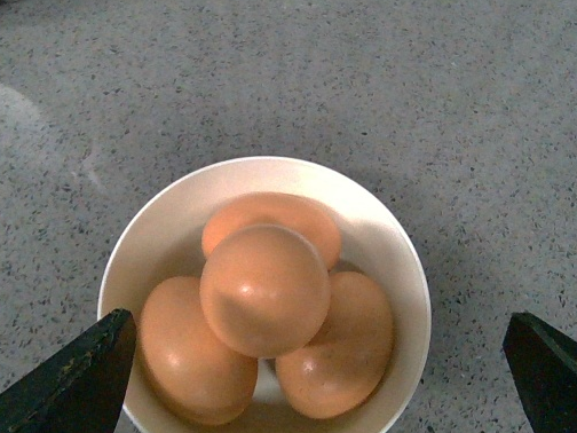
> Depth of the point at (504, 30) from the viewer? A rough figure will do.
30 centimetres
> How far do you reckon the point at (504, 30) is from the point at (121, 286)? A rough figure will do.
29 centimetres
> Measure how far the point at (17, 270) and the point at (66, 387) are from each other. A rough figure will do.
16 centimetres
